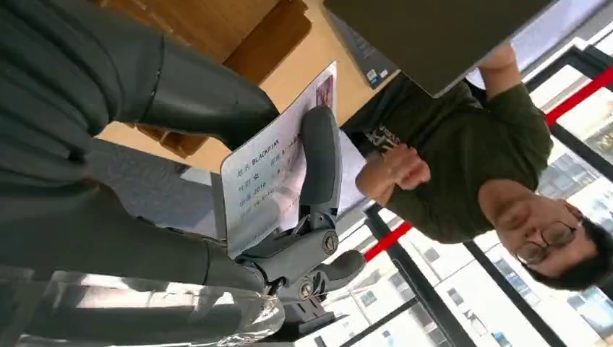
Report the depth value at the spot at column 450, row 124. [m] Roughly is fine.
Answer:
approx. 0.82 metres
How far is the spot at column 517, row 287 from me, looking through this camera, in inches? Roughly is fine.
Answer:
approx. 111 inches
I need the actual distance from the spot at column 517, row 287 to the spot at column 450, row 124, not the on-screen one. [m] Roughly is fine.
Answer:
approx. 2.77 metres
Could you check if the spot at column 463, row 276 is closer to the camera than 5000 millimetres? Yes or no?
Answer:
yes
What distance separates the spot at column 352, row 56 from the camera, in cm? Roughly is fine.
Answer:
approx. 56 centimetres
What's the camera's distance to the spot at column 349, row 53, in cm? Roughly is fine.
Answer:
approx. 55 centimetres
